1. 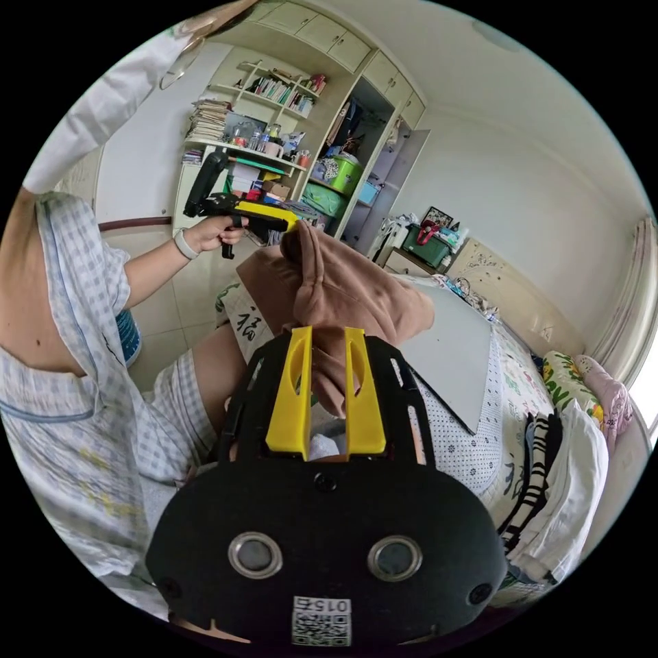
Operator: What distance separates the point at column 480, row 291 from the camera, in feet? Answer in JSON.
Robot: {"estimate_ft": 5.8}
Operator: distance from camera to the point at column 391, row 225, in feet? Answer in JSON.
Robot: {"estimate_ft": 6.2}
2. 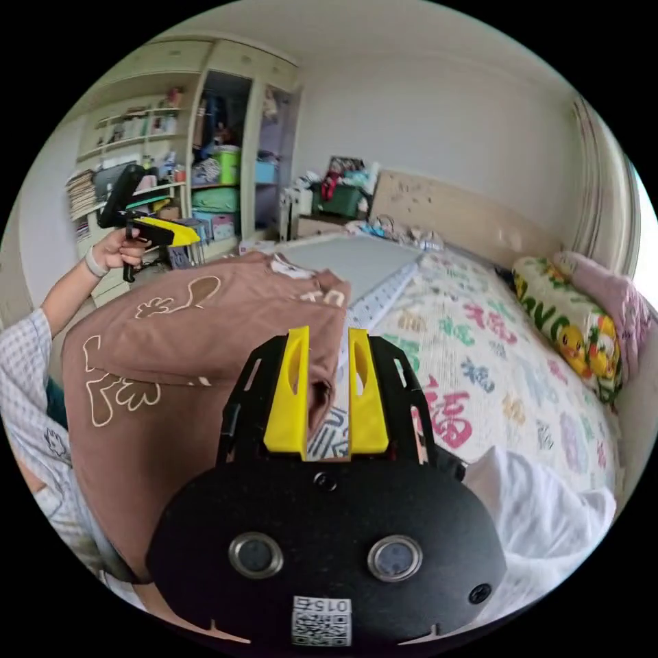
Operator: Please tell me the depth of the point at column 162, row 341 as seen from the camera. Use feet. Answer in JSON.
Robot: {"estimate_ft": 0.9}
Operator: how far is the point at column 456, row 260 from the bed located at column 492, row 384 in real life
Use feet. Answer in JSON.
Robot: {"estimate_ft": 4.1}
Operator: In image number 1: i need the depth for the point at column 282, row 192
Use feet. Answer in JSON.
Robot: {"estimate_ft": 5.3}
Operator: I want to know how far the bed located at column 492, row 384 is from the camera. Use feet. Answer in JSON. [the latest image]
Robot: {"estimate_ft": 1.0}
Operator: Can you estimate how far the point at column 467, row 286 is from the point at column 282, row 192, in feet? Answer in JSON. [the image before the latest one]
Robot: {"estimate_ft": 6.8}
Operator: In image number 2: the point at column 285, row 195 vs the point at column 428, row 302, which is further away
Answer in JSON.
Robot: {"estimate": "point at column 285, row 195"}
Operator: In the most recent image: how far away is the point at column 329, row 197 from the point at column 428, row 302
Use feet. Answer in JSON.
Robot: {"estimate_ft": 5.5}
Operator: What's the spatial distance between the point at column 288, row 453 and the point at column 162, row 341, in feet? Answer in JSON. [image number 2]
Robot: {"estimate_ft": 1.1}
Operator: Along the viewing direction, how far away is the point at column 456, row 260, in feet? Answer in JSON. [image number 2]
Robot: {"estimate_ft": 3.9}
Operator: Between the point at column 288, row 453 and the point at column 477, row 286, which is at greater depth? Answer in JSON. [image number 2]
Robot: {"estimate": "point at column 477, row 286"}
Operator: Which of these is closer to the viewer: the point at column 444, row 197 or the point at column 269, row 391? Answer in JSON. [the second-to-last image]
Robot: {"estimate": "point at column 269, row 391"}
